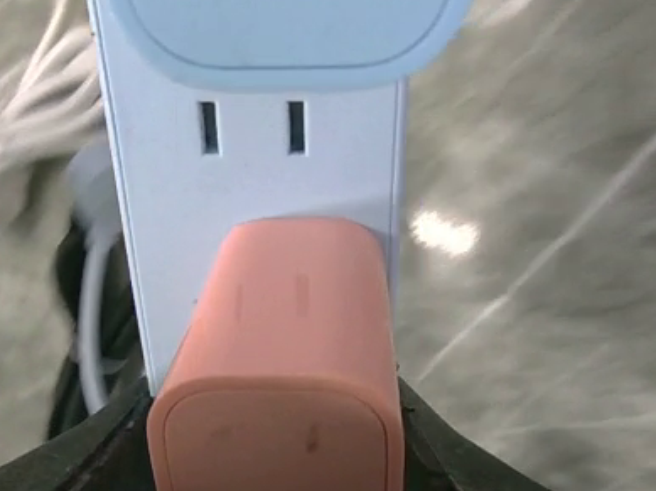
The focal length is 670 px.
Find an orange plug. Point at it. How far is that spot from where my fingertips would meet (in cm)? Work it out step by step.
Where the fingertips would meet: at (274, 384), depth: about 14.9 cm
Orange plug: at (277, 390), depth: about 7.8 cm
Forward = object depth - fingertip depth = 7.8 - 14.9 = -7.1 cm
Right of the fingertips: about 0.3 cm
Down from the fingertips: about -0.8 cm
Distance = sqrt(forward^2 + right^2 + down^2) = sqrt((-7.1)^2 + 0.3^2 + (-0.8)^2) = 7.2 cm
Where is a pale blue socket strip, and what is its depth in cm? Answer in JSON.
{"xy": [252, 120], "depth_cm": 10.0}
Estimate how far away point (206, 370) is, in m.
0.079
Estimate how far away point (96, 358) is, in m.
0.317
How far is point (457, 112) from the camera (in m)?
0.223
